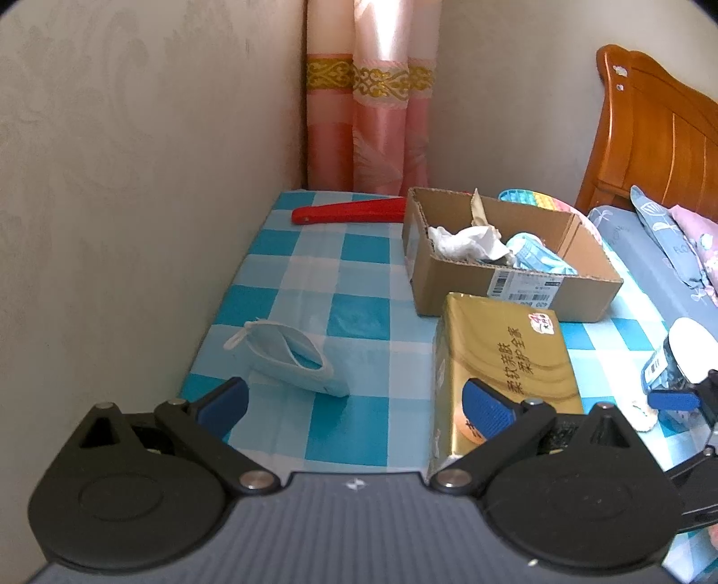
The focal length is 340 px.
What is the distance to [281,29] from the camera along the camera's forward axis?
1.111ft

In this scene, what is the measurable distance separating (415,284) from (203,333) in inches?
7.87

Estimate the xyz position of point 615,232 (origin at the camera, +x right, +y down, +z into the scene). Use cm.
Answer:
(79.8, -21.0, 77.9)

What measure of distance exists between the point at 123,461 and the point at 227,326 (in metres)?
0.239

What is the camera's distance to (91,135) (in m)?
0.110

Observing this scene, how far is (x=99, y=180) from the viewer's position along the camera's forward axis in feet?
0.410

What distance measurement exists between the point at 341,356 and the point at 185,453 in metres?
0.198

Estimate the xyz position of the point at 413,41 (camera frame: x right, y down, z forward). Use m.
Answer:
(0.100, -0.444, 0.438)

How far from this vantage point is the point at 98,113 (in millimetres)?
109

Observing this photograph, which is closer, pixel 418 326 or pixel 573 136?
pixel 418 326

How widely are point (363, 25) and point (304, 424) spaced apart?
1.743ft

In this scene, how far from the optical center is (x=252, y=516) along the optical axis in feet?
0.157

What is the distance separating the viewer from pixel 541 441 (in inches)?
3.17

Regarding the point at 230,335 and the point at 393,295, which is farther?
the point at 393,295

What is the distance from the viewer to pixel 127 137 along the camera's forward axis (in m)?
0.138

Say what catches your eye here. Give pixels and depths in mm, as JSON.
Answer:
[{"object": "gold tissue pack", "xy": [505, 360], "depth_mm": 192}]

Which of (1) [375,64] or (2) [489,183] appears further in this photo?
(2) [489,183]

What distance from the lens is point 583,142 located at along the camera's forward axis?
0.918 meters
